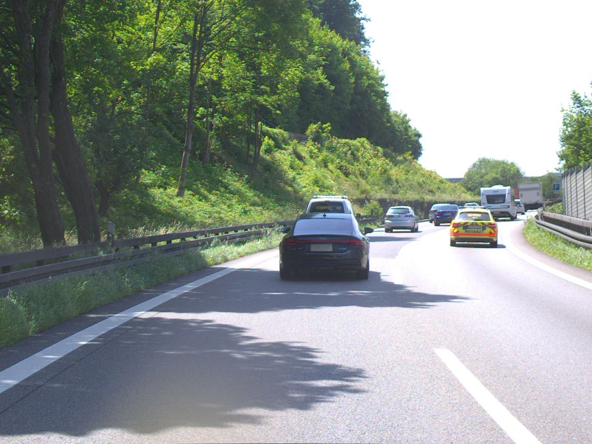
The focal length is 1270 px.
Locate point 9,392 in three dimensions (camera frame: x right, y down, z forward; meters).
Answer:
(-2.34, 1.38, 10.32)

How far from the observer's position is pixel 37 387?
1058 centimetres

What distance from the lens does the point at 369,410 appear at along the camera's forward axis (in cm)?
973

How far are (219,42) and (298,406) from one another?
5636 cm

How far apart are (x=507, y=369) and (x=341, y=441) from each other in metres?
4.32

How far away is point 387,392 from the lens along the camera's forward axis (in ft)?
34.9

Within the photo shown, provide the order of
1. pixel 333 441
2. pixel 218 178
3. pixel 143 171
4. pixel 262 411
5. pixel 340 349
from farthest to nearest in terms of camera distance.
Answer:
pixel 218 178 > pixel 143 171 > pixel 340 349 > pixel 262 411 > pixel 333 441

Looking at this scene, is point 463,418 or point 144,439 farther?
point 463,418

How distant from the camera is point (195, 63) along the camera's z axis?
78164 mm

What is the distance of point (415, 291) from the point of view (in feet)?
77.5

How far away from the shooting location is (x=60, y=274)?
18836 millimetres

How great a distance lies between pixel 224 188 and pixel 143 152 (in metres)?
17.4

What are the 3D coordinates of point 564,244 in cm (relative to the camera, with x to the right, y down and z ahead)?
(876, 71, 4144)

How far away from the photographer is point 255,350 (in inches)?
536

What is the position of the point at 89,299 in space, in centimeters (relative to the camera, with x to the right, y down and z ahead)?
(-290, 109, 1778)

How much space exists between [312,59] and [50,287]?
50.0m

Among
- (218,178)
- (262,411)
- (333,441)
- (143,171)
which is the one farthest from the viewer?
(218,178)

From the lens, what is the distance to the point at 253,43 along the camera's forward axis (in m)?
79.0

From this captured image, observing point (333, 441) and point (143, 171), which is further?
point (143, 171)

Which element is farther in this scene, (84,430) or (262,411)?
(262,411)

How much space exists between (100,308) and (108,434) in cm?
1000

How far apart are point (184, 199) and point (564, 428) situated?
178ft

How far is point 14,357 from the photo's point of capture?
1275cm
